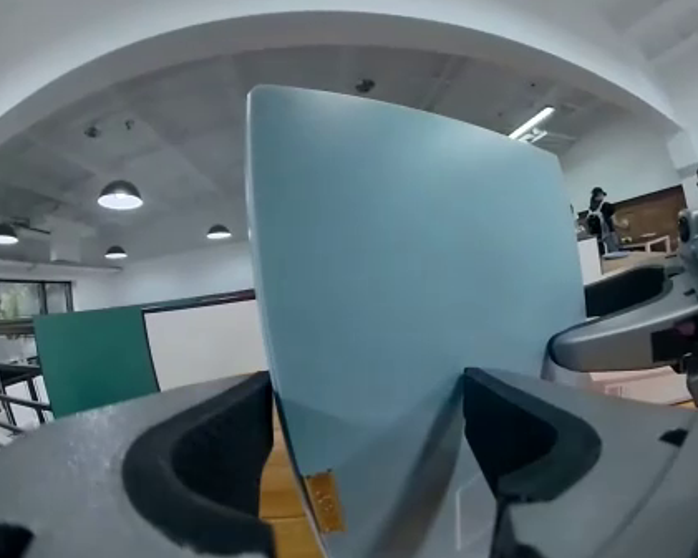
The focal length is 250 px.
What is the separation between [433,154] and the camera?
0.09 meters

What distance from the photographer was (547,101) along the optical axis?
276.6 centimetres

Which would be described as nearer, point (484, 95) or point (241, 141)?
point (484, 95)

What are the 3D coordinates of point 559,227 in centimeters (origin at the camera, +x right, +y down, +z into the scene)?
(12.4, -2.8, 11.7)

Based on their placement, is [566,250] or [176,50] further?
[176,50]

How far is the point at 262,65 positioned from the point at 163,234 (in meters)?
4.81

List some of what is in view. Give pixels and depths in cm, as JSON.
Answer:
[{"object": "blue folder", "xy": [402, 312], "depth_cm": 8.3}]

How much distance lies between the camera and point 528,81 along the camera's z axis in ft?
8.00

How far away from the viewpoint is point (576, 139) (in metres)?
3.10

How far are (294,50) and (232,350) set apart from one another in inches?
119.59

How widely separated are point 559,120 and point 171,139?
648.5 cm

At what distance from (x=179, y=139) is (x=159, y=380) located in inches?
155.07

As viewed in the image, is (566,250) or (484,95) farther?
(484,95)

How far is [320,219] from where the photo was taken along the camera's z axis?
2.94 inches

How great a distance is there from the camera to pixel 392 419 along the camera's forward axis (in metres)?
0.08

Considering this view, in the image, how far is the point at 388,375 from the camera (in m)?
0.08

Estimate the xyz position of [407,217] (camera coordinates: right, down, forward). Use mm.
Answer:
(21, -22, 86)

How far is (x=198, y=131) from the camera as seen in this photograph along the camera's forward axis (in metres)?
3.01
